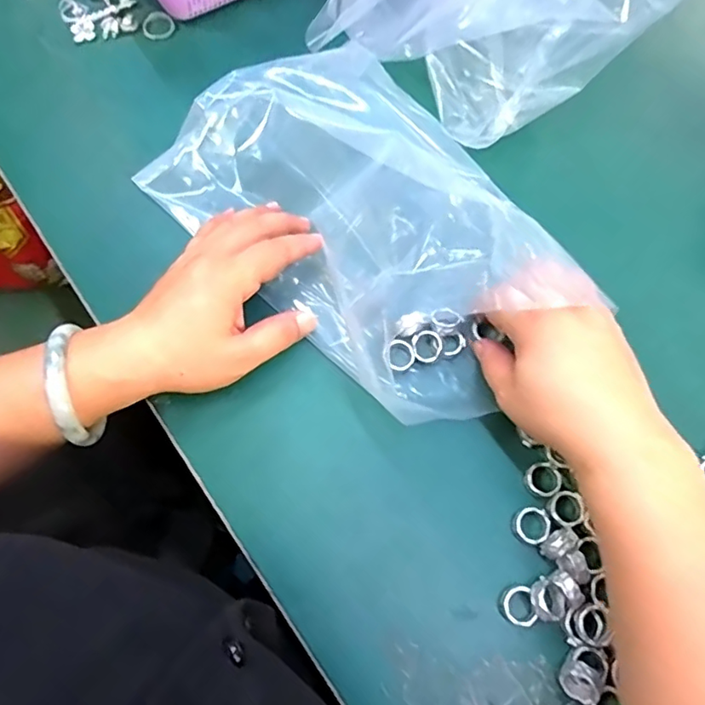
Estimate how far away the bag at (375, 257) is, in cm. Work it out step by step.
Edges: (191, 103), (497, 409)
True size ≈ 27.9 cm
Size in the image = sqrt((497 - 191)^2 + (409 - 103)^2) = 433 px
Focal length ≈ 540 px
Depth = focal length * true size / size in the image = 540 * 27.9 / 433 = 34.8 cm
